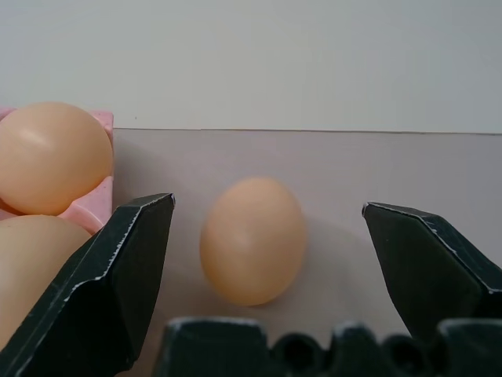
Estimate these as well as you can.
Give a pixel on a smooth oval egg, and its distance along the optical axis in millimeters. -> <252, 239>, 98 millimetres
